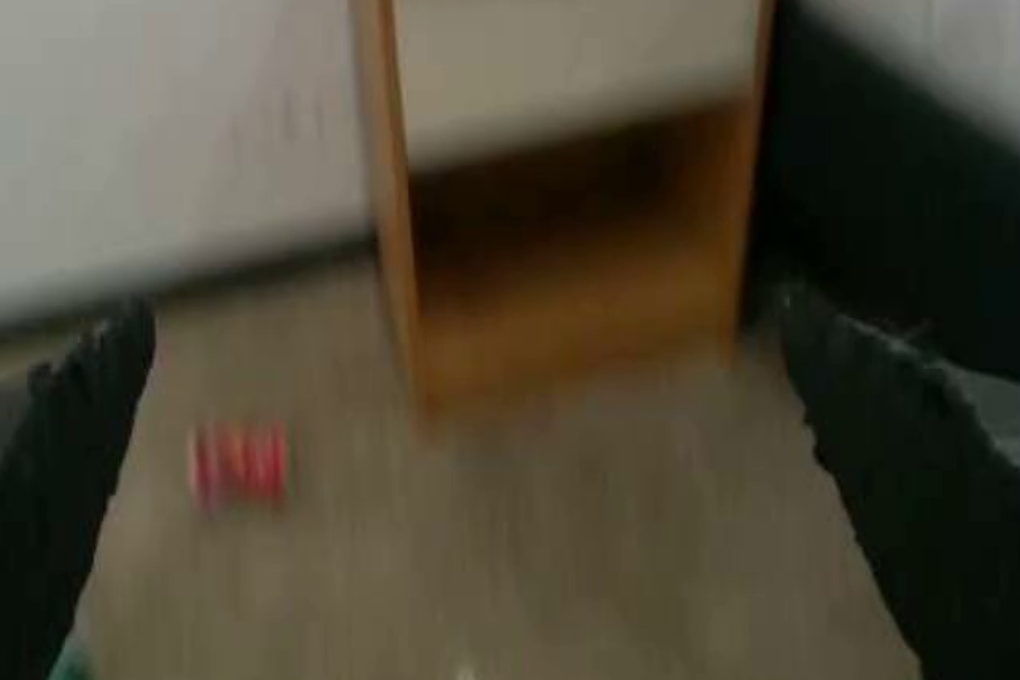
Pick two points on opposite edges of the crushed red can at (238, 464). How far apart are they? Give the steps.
Real span ≈ 11.6 cm
Endpoints: (187, 467), (287, 462)
Apparent span = sqrt((287 - 187)^2 + (467 - 462)^2) = 100 px
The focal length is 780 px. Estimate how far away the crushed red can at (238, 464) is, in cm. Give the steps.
Depth = focal length * real span / apparent span = 780 * 11.6 / 100 = 90.5 cm
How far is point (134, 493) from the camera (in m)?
0.920
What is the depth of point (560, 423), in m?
0.911
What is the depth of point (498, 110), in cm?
75.2
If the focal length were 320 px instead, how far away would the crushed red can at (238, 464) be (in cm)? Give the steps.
Depth = focal length * real span / apparent span = 320 * 11.6 / 100 = 37.1 cm
